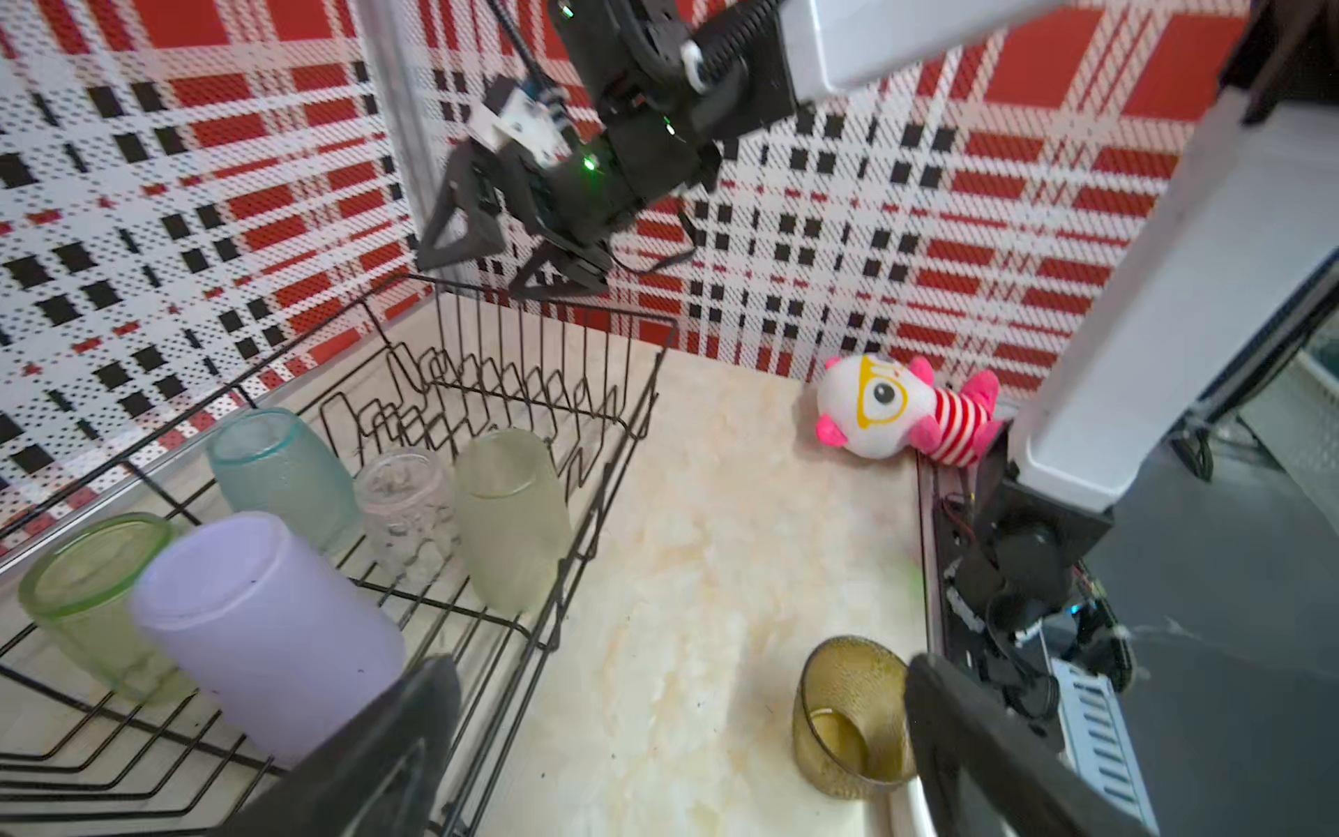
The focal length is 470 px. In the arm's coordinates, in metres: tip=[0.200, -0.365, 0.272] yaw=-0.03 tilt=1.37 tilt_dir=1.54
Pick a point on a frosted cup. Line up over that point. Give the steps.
Frosted cup: at (258, 617)
Going straight down, the gripper lands: below the picture
Offset right in the picture ≈ -0.193 m
Offset up in the picture ≈ 0.079 m
Picture right, in the arm's axes = (cos(yaw), sin(yaw)) = (cos(-0.03), sin(-0.03)) = (1.000, -0.030)
Picture up, in the arm's axes = (-sin(yaw), cos(yaw)) = (0.030, 1.000)
Move = offset right × picture right + offset up × picture up = -0.193 × (1.000, -0.030) + 0.079 × (0.030, 1.000) = (-0.191, 0.085) m
Goal = tip + move = (0.200, -0.365) + (-0.191, 0.085) = (0.009, -0.280) m
Length of the move = √((-0.191)² + 0.085²) = 0.209 m
Lined up before the move (within 0.02 m)? 0.209 ≥ 0.02, so no
